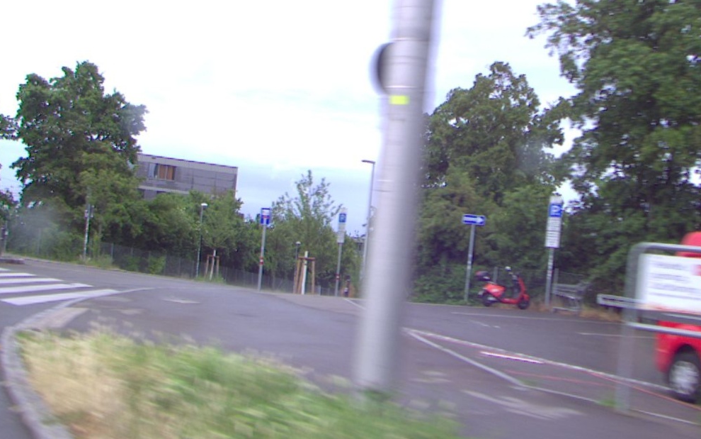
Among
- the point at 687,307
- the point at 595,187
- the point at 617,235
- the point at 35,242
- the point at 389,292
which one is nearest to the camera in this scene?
the point at 389,292

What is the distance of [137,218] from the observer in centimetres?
4656

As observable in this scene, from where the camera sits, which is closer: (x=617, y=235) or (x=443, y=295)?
(x=617, y=235)

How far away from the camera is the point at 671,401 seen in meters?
8.66

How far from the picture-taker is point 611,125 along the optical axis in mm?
20251

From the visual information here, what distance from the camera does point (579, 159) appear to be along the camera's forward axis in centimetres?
2230

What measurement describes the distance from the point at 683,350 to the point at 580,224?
1375cm

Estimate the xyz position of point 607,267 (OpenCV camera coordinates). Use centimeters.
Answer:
(817, 144, 2146)

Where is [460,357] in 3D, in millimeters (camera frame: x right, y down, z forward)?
(1548, 1849, 9566)

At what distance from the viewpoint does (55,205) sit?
4442cm

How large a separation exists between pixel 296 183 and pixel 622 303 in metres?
16.8

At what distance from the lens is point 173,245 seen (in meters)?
53.4

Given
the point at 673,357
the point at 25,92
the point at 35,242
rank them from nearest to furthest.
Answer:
the point at 673,357, the point at 35,242, the point at 25,92

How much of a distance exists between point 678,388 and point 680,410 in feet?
3.88

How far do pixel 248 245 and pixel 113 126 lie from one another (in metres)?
19.1

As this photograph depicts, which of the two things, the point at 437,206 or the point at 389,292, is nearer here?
the point at 389,292

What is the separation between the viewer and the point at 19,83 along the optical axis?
1852 inches

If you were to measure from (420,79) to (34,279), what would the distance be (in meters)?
14.6

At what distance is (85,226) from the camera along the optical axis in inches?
1745

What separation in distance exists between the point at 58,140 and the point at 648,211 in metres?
35.5

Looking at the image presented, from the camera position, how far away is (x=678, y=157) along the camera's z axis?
18004mm

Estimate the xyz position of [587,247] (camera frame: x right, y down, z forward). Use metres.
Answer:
(7.82, 0.90, 22.44)

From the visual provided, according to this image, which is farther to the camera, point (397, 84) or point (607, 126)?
point (607, 126)
